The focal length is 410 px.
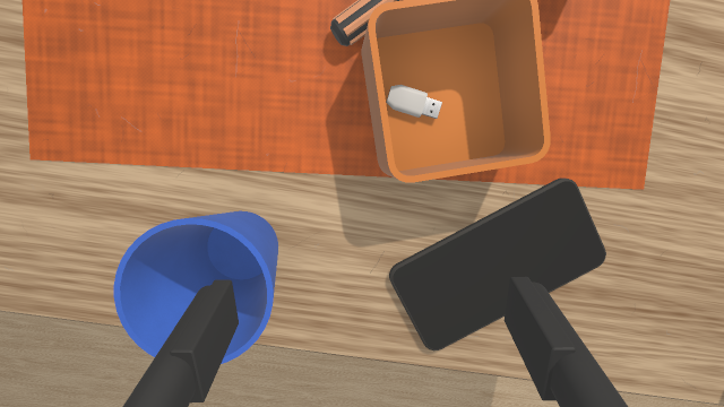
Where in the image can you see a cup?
(192, 265)

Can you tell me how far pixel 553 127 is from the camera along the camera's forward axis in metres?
0.306

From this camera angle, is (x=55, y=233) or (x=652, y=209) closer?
(x=55, y=233)

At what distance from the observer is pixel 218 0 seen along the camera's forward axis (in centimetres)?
28.0

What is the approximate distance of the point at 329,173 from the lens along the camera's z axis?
0.985 ft

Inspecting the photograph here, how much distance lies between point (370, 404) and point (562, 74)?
3.956 ft

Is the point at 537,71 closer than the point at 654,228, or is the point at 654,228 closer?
the point at 537,71

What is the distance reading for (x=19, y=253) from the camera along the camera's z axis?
29.4cm

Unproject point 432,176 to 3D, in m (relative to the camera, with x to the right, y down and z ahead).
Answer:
(0.042, -0.016, 0.244)

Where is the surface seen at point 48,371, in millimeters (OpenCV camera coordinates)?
(-915, 490, 1184)

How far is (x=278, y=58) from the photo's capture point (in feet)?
0.943

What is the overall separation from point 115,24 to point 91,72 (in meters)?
0.038

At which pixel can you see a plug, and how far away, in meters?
[413,102], 0.286 meters

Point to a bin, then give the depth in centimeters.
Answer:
(462, 75), 29.4 centimeters

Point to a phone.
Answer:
(492, 252)

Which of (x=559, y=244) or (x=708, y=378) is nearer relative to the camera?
(x=559, y=244)

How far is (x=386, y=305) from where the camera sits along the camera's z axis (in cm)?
31.7

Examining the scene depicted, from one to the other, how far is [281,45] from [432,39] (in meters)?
0.108

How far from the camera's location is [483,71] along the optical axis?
29.5 cm

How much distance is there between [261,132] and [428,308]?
7.10 inches

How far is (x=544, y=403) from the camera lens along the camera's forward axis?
1299 millimetres
